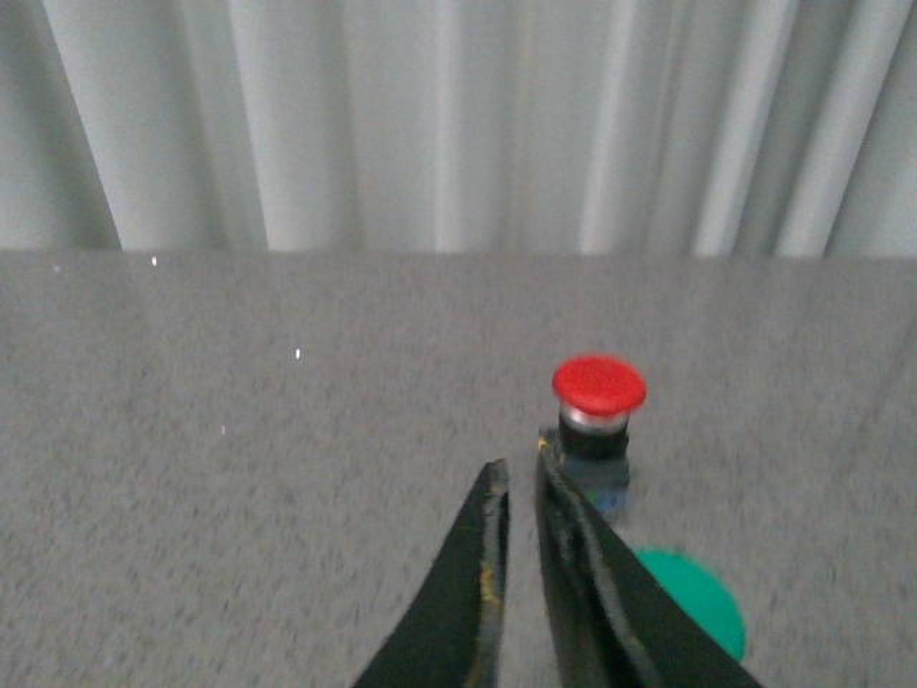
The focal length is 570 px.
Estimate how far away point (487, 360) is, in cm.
39.7
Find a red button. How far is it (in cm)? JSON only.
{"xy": [599, 386], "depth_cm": 23.2}
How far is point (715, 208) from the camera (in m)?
0.535
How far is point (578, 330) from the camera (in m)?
0.438
